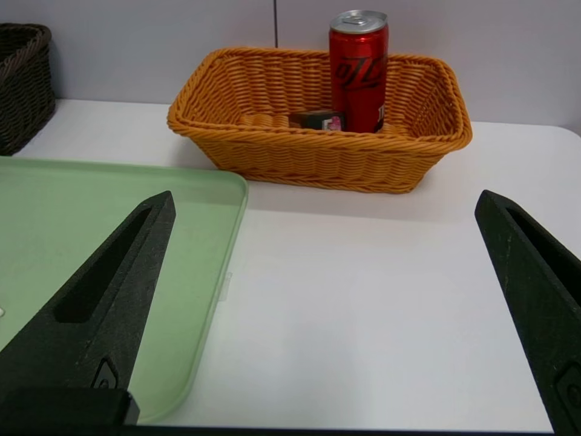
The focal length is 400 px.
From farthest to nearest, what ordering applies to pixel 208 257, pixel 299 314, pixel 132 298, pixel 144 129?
pixel 144 129, pixel 208 257, pixel 299 314, pixel 132 298

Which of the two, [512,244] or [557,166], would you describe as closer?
[512,244]

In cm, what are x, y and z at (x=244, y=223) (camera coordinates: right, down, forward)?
(-4.7, 0.5, 40.3)

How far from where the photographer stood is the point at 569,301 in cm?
8.1

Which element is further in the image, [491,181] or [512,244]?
[491,181]

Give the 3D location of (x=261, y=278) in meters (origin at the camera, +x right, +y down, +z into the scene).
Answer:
(-0.026, 0.054, 0.350)

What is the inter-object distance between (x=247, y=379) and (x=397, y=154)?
0.753 ft

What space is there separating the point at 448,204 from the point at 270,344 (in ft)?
0.806

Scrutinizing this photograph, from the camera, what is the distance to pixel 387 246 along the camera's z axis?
1.236ft

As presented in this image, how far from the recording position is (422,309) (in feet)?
1.065

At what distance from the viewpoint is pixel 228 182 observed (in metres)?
0.438

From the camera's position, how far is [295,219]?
1.329 feet

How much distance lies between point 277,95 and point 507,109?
30.7cm

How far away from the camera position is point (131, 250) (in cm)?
9.4

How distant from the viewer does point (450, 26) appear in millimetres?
460

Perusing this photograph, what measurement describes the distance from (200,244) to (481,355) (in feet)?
0.843

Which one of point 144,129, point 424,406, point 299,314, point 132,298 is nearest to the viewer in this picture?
point 132,298

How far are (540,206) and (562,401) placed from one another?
0.401 m

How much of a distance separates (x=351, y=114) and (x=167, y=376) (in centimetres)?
29.6

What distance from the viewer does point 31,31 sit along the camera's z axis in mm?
511

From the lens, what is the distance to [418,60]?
0.476 metres

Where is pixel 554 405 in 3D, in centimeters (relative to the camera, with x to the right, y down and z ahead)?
(5.7, 4.1, 8.4)

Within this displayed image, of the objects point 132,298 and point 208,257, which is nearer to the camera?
point 132,298
